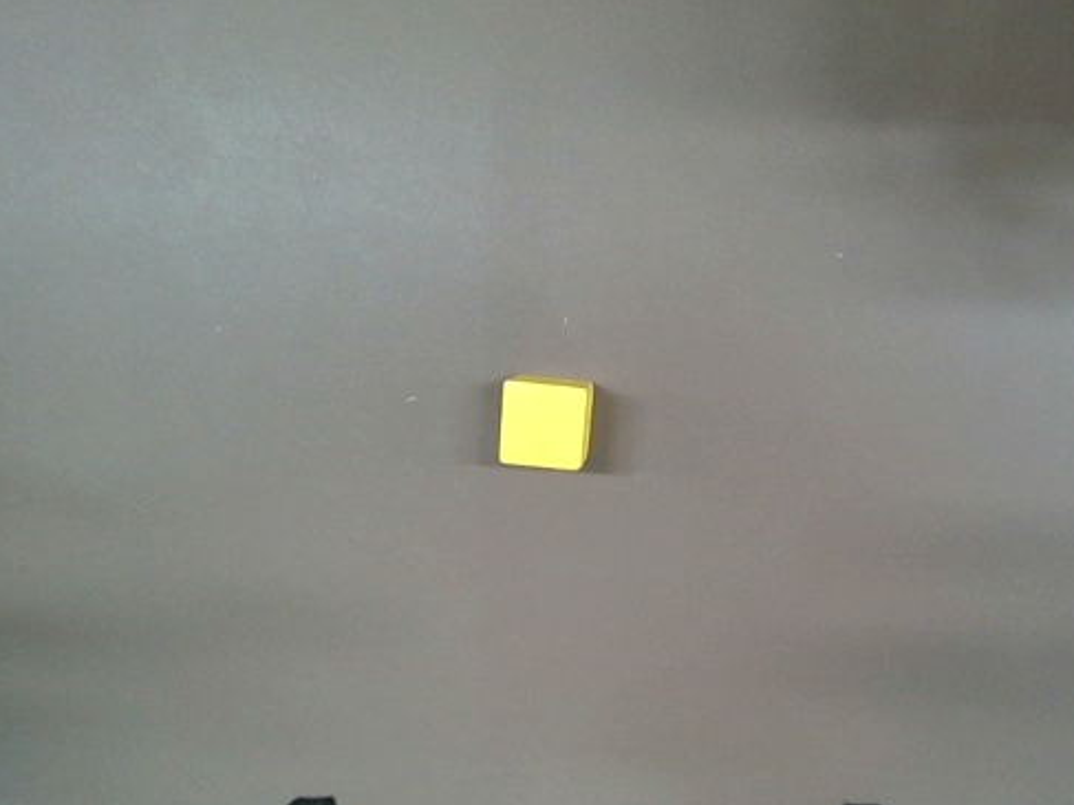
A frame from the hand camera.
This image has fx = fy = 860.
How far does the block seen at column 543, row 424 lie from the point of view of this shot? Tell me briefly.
19.8 inches, roughly.

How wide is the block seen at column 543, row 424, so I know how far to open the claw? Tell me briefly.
Roughly 2.2 inches.

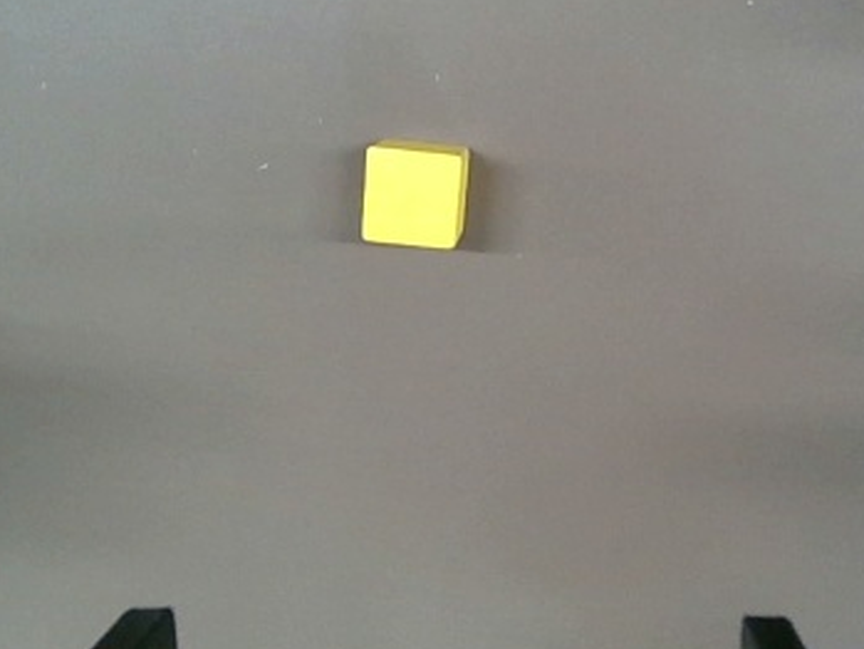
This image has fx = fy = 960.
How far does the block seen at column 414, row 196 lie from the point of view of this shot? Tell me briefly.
19.5 inches, roughly.

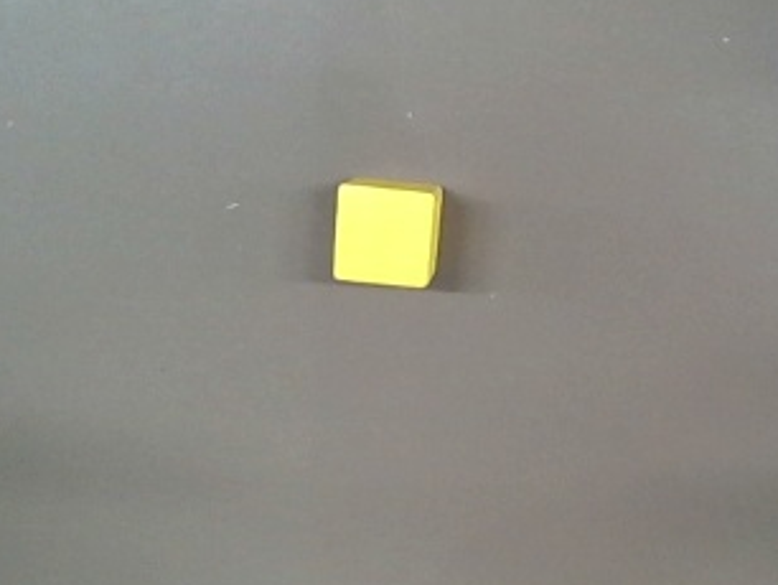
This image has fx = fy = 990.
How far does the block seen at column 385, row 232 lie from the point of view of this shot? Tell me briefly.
19.8 inches, roughly.

